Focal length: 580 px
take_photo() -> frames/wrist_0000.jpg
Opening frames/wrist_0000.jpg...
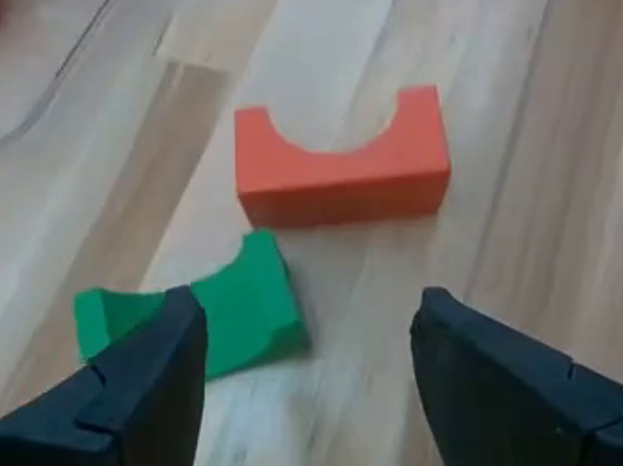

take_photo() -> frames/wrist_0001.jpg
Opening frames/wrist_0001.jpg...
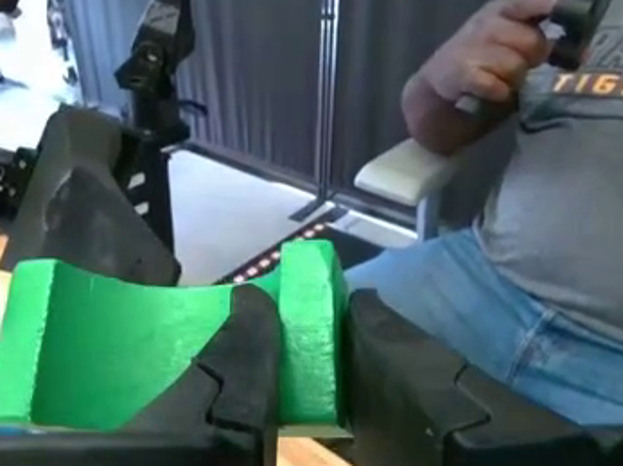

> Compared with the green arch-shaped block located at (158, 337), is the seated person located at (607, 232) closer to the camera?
No.
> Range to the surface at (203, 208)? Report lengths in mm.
2276 mm.
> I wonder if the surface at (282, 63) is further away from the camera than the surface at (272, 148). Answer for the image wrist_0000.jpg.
Yes.
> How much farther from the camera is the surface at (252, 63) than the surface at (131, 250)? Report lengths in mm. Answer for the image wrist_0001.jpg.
2135 mm.
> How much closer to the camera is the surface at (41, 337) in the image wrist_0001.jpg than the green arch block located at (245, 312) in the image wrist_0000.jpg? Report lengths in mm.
72 mm.
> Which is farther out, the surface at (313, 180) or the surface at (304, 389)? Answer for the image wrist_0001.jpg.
The surface at (313, 180).
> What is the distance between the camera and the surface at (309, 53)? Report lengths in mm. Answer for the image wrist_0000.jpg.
218 mm.
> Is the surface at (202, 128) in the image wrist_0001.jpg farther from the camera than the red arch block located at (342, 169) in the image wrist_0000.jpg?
Yes.
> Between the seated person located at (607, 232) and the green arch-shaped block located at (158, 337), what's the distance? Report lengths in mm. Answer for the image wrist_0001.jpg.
637 mm.
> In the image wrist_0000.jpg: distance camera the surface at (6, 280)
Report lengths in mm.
194 mm.
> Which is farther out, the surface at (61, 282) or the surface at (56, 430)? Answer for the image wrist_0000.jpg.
The surface at (61, 282).
